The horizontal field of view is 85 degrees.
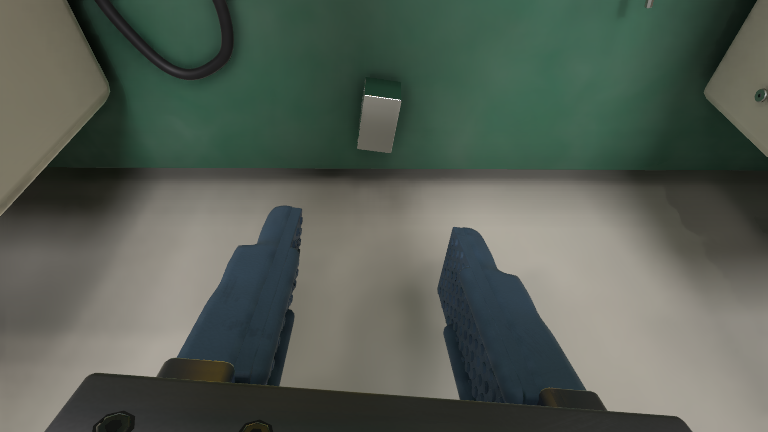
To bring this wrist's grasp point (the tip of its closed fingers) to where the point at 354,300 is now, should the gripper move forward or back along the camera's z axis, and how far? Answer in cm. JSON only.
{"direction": "forward", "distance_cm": 6.8}

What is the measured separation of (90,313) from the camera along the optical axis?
0.708 feet

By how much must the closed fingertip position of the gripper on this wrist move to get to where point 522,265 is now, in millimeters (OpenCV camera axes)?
(83, 15, 84)

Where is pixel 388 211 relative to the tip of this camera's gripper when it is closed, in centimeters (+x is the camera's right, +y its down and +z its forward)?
(0.7, -1.6, 11.5)

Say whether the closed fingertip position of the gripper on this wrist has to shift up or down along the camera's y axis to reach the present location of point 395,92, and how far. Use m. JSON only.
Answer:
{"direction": "up", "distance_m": 0.079}

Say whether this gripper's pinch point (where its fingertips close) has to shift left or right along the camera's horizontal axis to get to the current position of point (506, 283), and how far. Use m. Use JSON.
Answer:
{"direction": "right", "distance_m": 0.039}

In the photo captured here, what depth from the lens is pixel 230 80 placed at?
23.3 centimetres

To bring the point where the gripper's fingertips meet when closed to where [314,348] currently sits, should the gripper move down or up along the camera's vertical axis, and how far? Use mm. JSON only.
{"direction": "down", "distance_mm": 51}

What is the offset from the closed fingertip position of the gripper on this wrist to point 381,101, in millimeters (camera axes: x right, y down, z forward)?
(3, -73, 66)

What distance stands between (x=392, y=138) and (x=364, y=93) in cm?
3.1

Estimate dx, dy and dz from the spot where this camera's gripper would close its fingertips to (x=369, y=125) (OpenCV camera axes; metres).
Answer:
(-0.004, -0.063, 0.077)

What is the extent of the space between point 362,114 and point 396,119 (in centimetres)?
1.9

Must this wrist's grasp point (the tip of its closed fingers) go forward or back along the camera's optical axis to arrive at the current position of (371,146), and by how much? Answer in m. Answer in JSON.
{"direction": "forward", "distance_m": 0.087}

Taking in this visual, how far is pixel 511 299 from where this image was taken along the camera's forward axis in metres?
0.11

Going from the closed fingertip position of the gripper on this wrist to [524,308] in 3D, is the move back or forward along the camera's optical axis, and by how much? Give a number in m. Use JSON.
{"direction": "back", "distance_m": 0.044}

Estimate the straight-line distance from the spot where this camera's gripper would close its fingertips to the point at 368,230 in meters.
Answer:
0.10

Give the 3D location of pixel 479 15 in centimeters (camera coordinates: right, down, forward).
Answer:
(4.7, -10.0, 20.7)

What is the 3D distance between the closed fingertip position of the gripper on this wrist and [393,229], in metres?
0.10

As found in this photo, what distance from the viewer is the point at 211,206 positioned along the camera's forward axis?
272 millimetres

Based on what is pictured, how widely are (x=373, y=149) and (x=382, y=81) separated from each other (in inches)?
1.49
